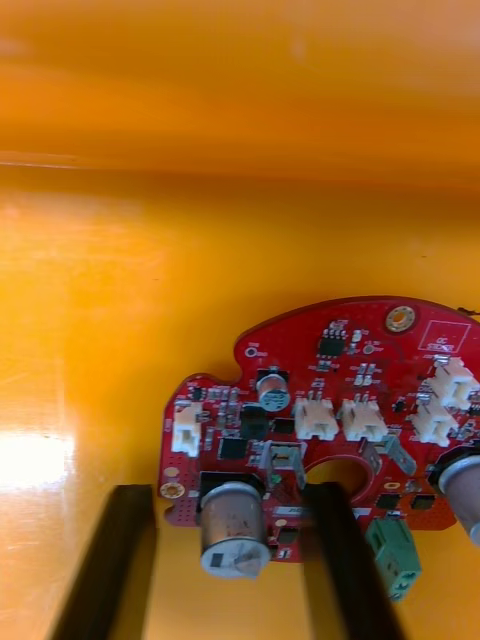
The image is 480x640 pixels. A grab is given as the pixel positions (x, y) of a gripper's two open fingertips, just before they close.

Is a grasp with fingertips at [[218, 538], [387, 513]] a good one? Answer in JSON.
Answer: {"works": false, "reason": "finger_hits_object"}

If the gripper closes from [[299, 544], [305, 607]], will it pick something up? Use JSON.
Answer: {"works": false, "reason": "misses"}

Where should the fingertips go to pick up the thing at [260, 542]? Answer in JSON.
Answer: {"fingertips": [[157, 518], [307, 502]]}

